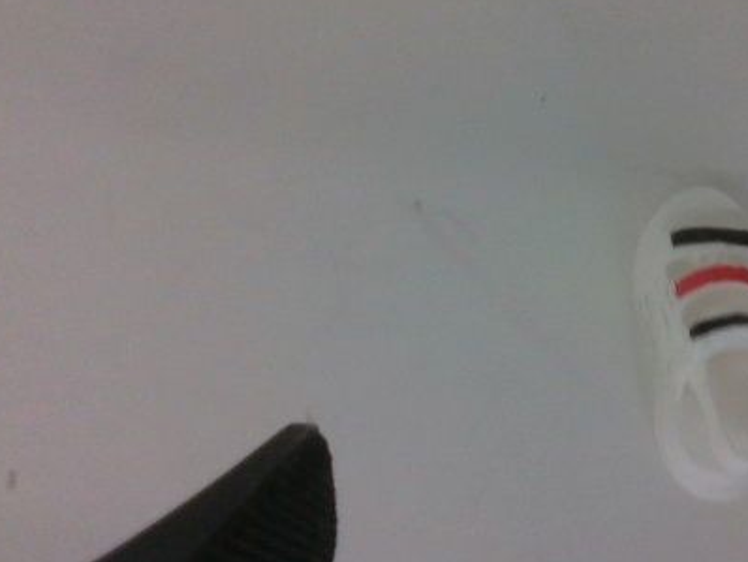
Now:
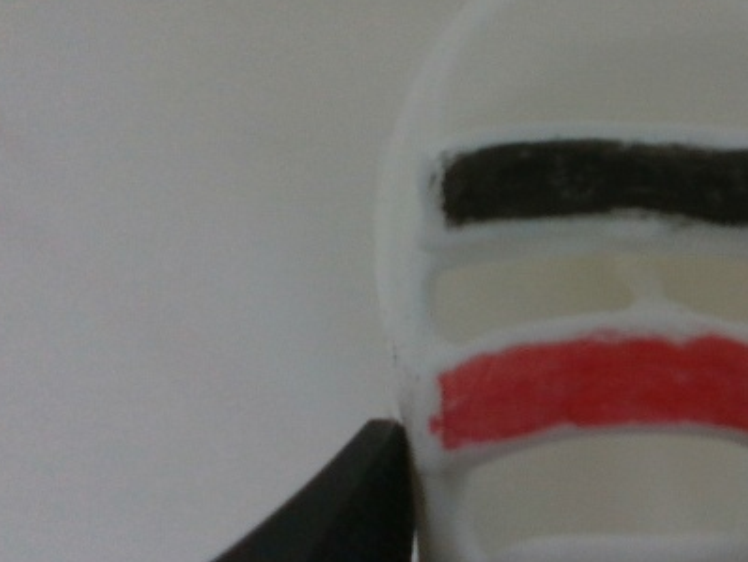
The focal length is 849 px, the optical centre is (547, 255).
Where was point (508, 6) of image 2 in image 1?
[662, 196]
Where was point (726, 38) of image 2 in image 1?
out of view
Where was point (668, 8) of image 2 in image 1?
[730, 201]
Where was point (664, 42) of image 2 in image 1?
[731, 212]
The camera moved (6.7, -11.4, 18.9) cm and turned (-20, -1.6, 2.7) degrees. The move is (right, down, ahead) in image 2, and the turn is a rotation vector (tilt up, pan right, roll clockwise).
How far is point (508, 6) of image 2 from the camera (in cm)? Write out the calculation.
Match in image 1: (662, 196)
Lens distortion: small
Without the rotation = (662, 196) rotated by (20, 1.6, -2.7) degrees = (688, -130)
Shift in x = 688 - 508 = 180 px
Pixels from centre = 688 - 547 = 141 px
Depth = (focal length · move right - pixels from centre · move ahead) / shift = (849 · 6.7 - 141 · 18.9) / 180 = (5688.3 - 2664.9) / 180 = 3023.4 / 180 = 16.8 cm
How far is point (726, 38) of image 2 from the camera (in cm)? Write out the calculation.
Match in image 1: out of view, so can't triangulate
Depth by eye ≈ 17.9 cm
